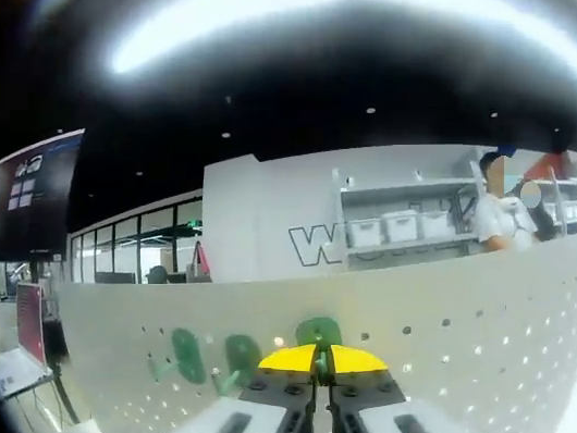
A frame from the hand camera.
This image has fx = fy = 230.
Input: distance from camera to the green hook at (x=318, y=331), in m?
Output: 0.120 meters
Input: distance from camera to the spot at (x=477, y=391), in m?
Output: 0.081 meters
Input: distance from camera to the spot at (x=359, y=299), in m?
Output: 0.119 meters
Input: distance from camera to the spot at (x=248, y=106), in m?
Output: 2.118 meters
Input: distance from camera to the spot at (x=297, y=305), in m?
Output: 0.127 meters
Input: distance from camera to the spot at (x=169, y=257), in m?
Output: 3.779 meters
